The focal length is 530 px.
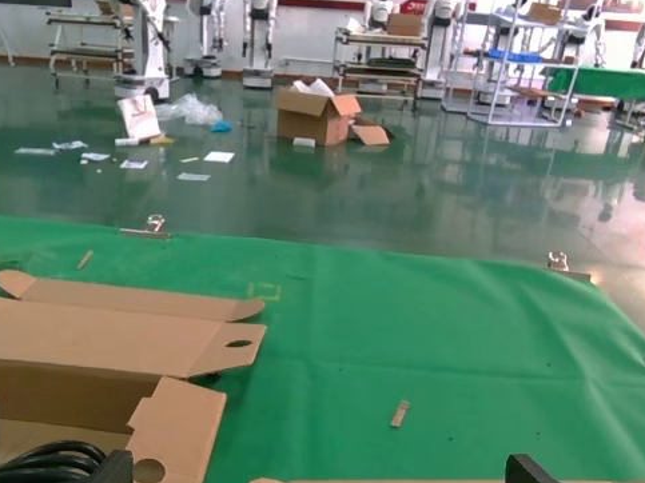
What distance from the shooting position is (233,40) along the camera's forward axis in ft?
19.000

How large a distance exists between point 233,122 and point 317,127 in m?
0.846

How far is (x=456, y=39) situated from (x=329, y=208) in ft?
10.750

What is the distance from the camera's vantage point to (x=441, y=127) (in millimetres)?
4821

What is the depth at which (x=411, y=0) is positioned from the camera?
547.7 centimetres

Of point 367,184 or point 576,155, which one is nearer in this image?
point 367,184

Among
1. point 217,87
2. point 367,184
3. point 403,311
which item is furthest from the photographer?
point 217,87

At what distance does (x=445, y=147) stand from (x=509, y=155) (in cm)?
49.1

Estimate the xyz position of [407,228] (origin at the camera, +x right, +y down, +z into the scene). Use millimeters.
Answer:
(452, -68, 2835)

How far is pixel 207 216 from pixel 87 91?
127.38 inches

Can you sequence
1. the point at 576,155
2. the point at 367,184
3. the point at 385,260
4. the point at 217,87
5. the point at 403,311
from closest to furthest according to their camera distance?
1. the point at 403,311
2. the point at 385,260
3. the point at 367,184
4. the point at 576,155
5. the point at 217,87

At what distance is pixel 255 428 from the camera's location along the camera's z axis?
16.61 inches

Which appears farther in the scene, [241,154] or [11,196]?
[241,154]

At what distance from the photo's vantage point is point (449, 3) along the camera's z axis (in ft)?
16.929

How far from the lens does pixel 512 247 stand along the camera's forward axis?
2.720 metres

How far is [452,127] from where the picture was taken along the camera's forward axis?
4843 mm

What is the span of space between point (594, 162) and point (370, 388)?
4.330 metres

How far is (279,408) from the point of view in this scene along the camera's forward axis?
44.6 centimetres

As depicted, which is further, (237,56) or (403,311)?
(237,56)

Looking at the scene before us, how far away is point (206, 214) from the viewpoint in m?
2.793

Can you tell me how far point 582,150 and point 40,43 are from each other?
223.29 inches

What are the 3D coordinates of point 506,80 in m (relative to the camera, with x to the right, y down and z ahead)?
(1.813, -1.591, 5.274)

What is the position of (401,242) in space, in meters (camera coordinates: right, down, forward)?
(0.394, 0.003, 2.682)
